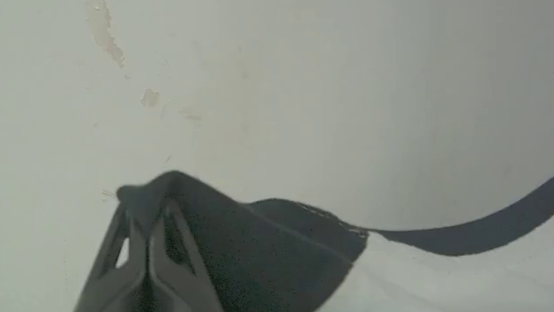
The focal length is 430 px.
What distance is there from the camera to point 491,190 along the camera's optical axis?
1.832ft

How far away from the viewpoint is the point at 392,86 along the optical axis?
53.6 cm

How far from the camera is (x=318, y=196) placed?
1.486 ft

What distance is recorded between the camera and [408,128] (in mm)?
540

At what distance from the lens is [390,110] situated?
1.758 ft

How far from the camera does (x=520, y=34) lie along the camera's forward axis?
0.57m

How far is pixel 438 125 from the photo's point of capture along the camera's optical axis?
1.795 ft

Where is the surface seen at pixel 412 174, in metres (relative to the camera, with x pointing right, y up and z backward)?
(0.141, -0.020, -0.525)

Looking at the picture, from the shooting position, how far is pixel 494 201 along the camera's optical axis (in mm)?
563

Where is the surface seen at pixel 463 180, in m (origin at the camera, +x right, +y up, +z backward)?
(0.198, -0.027, -0.543)

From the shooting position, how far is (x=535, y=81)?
1.895ft

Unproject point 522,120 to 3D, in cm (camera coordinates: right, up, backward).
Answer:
(27.0, 4.0, -57.0)
